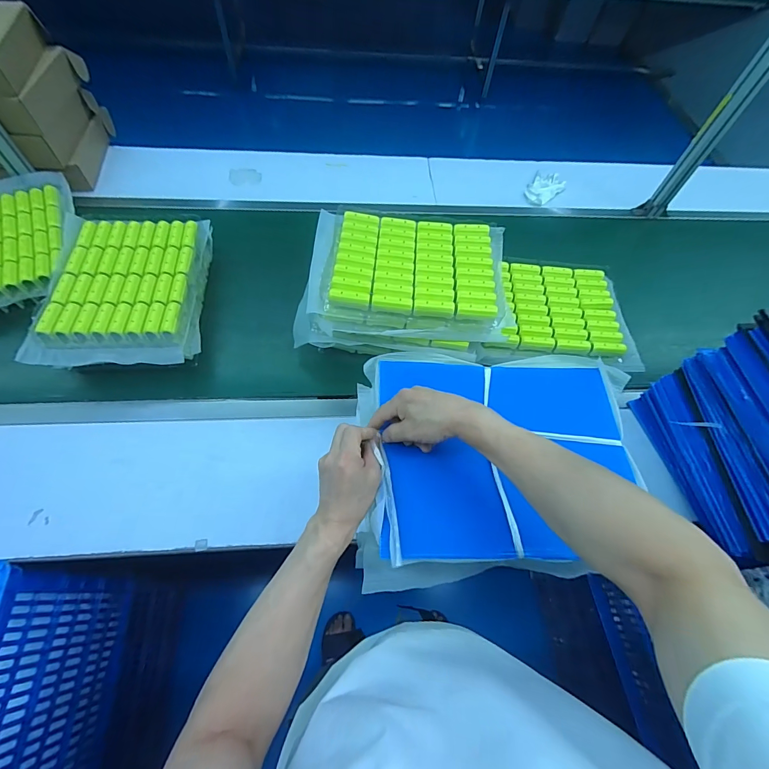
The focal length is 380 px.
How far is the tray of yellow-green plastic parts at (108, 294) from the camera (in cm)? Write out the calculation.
Edges: (17, 351), (201, 351)
Actual span ≈ 40.2 cm
Span in pixels = 201 - 17 = 184 px
Depth = focal length × actual span / span in pixels = 380 × 40.2 / 184 = 83.0 cm
